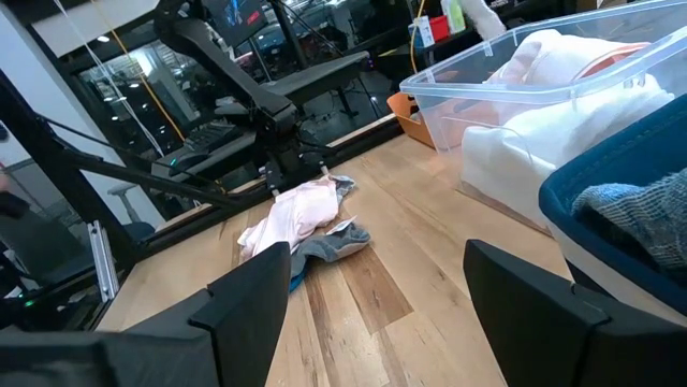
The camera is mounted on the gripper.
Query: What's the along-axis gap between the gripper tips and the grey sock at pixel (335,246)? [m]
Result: 0.269 metres
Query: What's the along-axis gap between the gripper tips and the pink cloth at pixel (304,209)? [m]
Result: 0.374 metres
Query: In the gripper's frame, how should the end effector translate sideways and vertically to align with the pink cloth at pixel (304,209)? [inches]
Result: left 3.1 inches, down 5.7 inches
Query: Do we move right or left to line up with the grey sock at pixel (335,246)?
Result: left
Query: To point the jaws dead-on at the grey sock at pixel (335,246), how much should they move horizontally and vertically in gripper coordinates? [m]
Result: left 0.029 metres, down 0.149 metres
